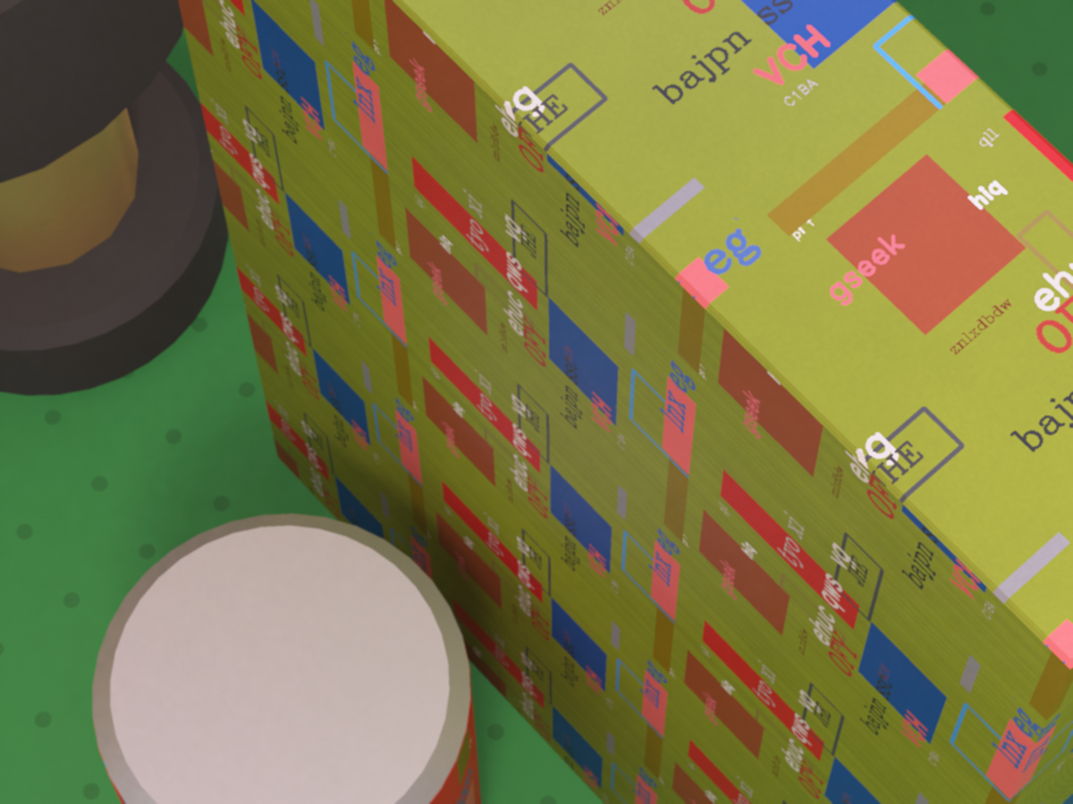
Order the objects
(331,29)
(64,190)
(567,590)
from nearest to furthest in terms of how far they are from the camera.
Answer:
(331,29), (567,590), (64,190)

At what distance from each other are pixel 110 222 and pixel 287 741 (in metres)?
0.168

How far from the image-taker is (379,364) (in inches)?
25.17

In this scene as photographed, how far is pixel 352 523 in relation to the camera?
2.502ft

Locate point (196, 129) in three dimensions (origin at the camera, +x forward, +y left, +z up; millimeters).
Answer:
(776, 79, 64)

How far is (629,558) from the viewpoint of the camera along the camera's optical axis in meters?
0.588

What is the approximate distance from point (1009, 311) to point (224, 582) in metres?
0.234

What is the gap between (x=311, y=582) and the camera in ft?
2.144

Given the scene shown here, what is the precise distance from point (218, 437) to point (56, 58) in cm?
14.6

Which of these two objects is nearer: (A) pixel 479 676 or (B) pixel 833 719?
(B) pixel 833 719

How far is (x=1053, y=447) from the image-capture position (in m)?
0.456

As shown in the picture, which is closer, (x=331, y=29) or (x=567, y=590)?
(x=331, y=29)

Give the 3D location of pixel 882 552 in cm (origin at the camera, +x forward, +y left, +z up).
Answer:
(47.5, -4.9, -2.2)

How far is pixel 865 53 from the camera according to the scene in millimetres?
479

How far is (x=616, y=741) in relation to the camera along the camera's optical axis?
69.6 centimetres

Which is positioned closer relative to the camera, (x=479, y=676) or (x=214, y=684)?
(x=214, y=684)

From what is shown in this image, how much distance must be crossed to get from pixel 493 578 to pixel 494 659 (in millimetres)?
58

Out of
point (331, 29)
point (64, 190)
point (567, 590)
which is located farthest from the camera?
point (64, 190)

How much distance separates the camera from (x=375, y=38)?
0.503m

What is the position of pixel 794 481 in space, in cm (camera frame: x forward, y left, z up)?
(48.5, -3.8, -1.2)

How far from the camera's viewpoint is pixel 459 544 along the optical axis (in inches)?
27.14

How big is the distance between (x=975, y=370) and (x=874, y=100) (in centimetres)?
4.4

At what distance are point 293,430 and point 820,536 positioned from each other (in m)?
0.271
